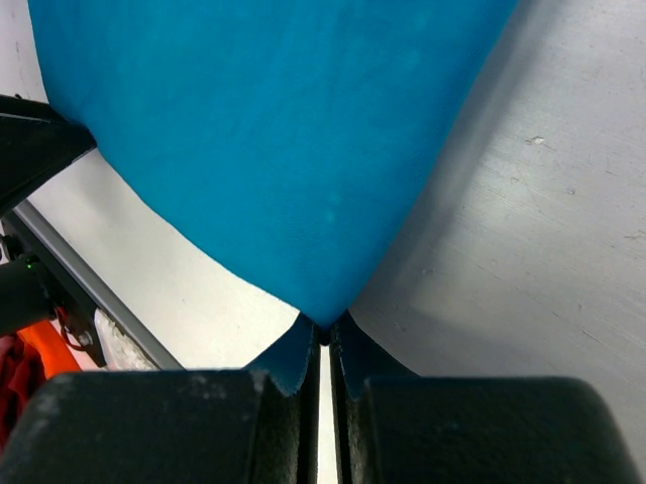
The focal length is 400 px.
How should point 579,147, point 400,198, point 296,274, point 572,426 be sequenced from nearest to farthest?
1. point 572,426
2. point 579,147
3. point 400,198
4. point 296,274

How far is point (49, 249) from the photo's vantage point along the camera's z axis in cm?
35.8

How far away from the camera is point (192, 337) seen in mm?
245

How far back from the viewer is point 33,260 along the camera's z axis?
14.46 inches

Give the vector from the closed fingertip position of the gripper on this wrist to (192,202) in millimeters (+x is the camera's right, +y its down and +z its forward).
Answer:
(-57, -37, 18)

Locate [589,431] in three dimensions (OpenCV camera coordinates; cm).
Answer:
(2.0, 1.4, 3.1)

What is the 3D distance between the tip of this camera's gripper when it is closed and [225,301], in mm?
77

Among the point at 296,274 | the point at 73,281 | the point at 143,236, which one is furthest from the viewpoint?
the point at 73,281

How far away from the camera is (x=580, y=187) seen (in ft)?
0.29

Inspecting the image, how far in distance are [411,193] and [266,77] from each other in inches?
2.26

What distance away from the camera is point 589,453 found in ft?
0.10

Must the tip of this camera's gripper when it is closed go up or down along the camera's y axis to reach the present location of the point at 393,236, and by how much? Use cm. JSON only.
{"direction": "up", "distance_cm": 2.2}

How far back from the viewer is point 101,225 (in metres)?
0.28

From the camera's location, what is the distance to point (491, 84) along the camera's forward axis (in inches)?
3.65

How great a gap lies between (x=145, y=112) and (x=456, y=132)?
0.435 feet

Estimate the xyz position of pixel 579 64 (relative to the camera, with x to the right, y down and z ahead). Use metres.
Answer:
(0.051, -0.038, 0.081)

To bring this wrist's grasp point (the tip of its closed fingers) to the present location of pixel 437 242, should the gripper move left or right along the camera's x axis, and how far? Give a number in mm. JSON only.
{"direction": "right", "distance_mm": 32}

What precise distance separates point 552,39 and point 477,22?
1.6 centimetres

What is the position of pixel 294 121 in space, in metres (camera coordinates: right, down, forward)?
(-0.011, -0.039, 0.121)

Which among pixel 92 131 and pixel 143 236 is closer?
pixel 92 131

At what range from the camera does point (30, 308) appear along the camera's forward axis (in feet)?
1.16

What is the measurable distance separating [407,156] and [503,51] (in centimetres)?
3.2

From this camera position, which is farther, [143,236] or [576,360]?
[143,236]

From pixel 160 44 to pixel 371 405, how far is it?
0.16 meters

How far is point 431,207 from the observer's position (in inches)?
4.46

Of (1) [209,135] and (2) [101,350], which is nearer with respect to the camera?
(1) [209,135]

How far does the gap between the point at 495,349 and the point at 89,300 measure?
1.072ft
